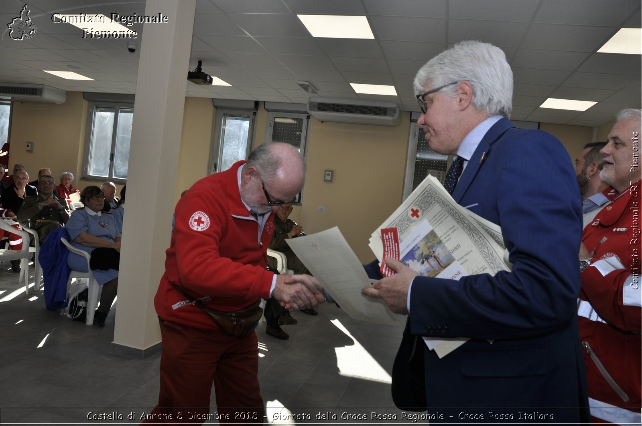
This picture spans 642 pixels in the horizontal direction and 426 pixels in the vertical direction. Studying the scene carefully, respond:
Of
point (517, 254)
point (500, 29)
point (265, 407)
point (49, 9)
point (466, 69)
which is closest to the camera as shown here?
point (517, 254)

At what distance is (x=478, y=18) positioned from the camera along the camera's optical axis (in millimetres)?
4023

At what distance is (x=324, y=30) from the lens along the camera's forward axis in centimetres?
477

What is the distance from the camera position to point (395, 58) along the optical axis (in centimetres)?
541

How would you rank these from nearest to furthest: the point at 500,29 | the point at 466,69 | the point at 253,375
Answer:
1. the point at 466,69
2. the point at 253,375
3. the point at 500,29

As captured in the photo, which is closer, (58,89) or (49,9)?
(49,9)

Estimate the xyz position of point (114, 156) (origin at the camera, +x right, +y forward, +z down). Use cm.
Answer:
(-483, 999, -132)

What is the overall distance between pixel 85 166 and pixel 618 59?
1037cm

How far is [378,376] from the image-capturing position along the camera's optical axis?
142 inches

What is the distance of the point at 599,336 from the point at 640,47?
88 centimetres

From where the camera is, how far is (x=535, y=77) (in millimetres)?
5414

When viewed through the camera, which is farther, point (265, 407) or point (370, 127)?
point (370, 127)

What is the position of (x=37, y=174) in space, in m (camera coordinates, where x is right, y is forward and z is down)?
(-6.72, 10.15, -0.91)

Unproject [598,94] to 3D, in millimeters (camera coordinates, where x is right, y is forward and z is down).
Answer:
(3738, 5766, -1602)

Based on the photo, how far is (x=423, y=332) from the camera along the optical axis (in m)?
0.96

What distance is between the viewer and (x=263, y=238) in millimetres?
1919

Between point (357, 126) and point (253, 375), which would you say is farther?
point (357, 126)

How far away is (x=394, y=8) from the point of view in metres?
4.05

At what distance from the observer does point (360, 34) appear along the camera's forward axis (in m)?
4.76

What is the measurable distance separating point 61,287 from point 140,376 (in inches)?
72.0

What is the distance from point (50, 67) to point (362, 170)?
20.2ft

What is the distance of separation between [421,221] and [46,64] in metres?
8.87

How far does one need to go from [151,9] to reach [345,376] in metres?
3.31
